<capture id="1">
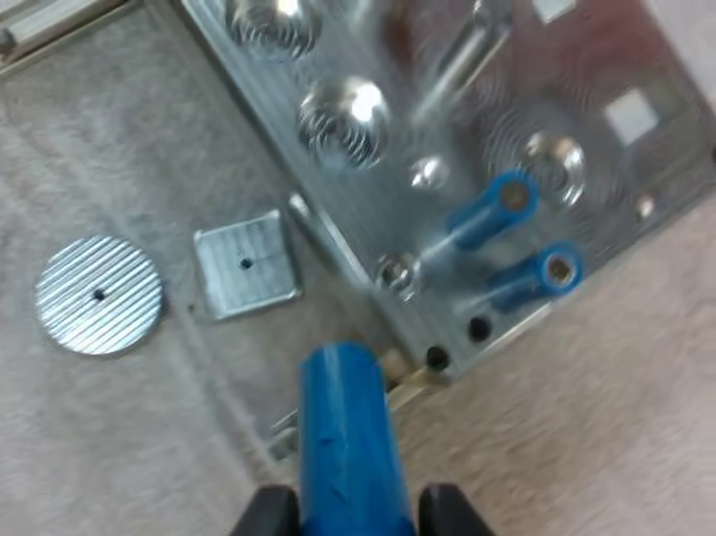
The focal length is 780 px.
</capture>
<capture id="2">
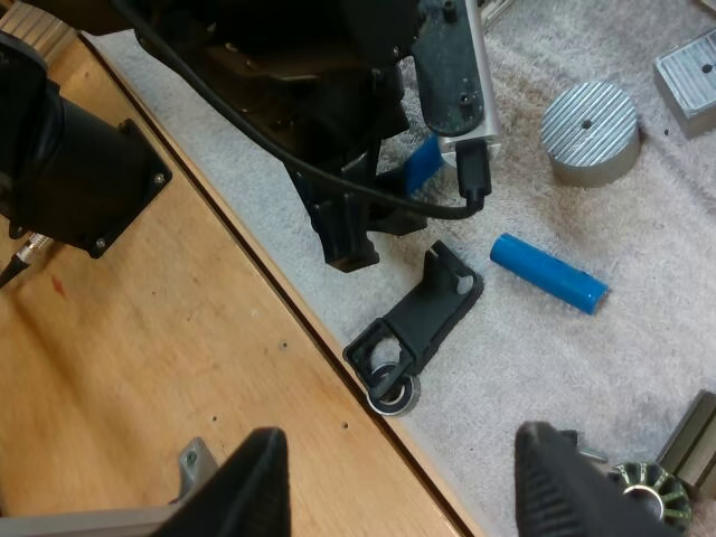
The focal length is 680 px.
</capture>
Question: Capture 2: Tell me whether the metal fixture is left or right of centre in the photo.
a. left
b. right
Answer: b.

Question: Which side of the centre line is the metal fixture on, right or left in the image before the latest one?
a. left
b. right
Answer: a.

